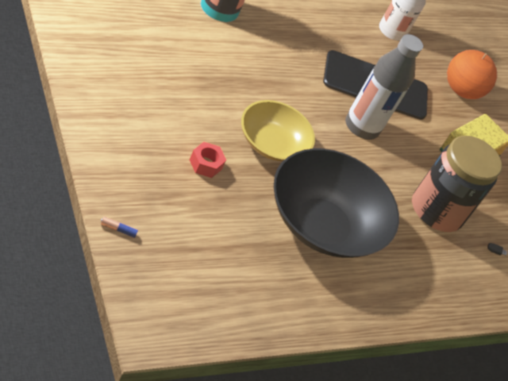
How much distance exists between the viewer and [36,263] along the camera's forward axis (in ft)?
6.709

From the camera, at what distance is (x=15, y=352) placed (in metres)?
1.919

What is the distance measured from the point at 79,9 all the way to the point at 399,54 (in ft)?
1.452

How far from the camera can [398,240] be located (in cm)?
147.8

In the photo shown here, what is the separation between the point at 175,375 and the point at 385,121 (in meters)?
0.501

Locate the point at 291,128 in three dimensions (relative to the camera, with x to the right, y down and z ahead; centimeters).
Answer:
(5.1, -8.3, 153.0)

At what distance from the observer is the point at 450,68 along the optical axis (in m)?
1.682

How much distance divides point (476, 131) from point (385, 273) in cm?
29.6

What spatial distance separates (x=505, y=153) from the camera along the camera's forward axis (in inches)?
65.30

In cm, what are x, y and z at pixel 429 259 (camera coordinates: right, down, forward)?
(22.9, 9.1, 147.5)

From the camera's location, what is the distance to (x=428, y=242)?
149.4cm

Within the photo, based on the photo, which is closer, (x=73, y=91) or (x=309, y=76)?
(x=73, y=91)

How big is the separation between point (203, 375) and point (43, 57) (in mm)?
482

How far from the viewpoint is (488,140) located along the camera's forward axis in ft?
5.257

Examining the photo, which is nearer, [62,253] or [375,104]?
[375,104]

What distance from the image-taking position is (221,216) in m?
1.405

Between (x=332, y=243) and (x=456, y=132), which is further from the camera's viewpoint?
(x=456, y=132)
